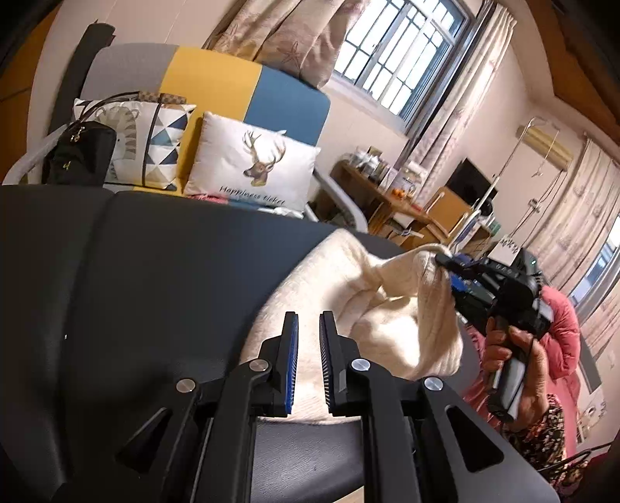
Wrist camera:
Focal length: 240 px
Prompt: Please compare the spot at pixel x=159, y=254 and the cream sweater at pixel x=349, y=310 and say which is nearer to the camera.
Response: spot at pixel x=159, y=254

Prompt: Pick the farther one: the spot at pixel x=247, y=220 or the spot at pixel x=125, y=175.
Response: spot at pixel x=125, y=175

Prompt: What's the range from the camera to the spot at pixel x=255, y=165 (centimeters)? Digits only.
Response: 82.6

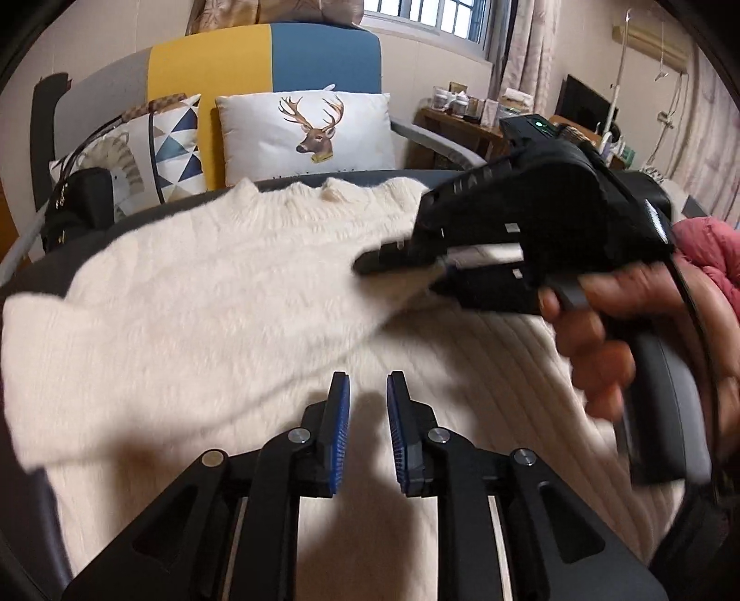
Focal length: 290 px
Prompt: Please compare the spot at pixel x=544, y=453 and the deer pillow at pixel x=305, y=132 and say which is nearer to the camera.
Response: spot at pixel x=544, y=453

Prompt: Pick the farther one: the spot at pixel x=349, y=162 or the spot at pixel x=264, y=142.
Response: spot at pixel x=349, y=162

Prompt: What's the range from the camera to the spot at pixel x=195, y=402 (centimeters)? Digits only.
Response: 12.0

